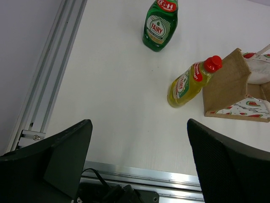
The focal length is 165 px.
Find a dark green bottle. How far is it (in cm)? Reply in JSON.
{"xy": [159, 25], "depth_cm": 44.2}
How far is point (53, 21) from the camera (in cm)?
54.6
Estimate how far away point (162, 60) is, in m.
0.53
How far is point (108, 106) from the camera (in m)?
0.46
